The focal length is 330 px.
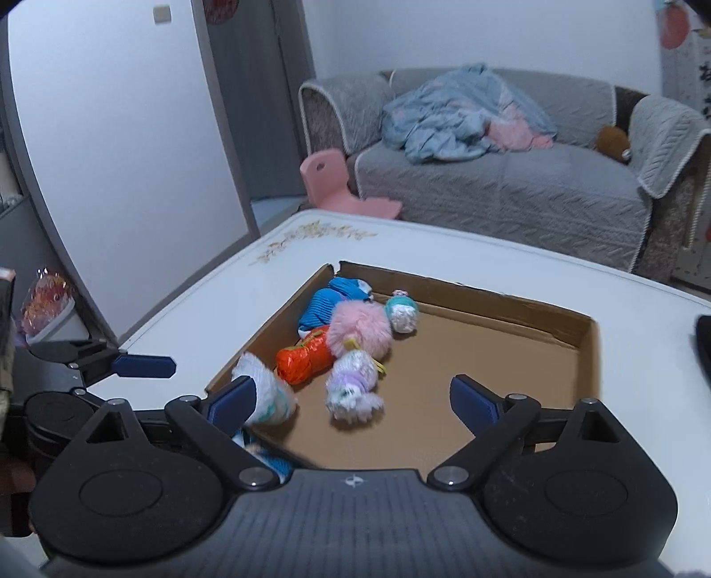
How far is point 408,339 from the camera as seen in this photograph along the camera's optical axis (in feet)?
1.163

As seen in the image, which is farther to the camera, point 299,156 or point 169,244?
point 299,156

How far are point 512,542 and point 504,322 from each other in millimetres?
334

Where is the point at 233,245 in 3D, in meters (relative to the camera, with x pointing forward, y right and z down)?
(1.534, -0.591, -0.281)

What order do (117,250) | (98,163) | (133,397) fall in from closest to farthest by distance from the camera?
(133,397) < (98,163) < (117,250)

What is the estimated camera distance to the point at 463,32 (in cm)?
118.5

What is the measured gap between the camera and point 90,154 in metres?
0.806

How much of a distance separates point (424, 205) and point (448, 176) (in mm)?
159

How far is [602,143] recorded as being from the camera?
101.6 centimetres

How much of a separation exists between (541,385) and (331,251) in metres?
0.380

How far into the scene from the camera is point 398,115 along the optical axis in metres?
1.263

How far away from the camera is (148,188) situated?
1.070m

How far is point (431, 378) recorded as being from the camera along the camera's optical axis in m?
0.311

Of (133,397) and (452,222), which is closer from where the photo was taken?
(133,397)

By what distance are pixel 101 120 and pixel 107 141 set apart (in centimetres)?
9.2

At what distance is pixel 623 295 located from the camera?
1.148 ft

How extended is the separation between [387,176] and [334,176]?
8.18 inches

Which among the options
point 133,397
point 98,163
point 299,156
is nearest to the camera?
point 133,397

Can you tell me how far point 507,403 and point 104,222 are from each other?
1332mm

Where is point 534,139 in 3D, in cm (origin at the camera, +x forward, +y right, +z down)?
(114.0, 78.0, -70.1)

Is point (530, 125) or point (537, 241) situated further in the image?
point (530, 125)

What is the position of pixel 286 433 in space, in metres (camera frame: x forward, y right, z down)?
(0.284, -0.062, 0.120)

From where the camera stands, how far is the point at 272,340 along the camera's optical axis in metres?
0.343
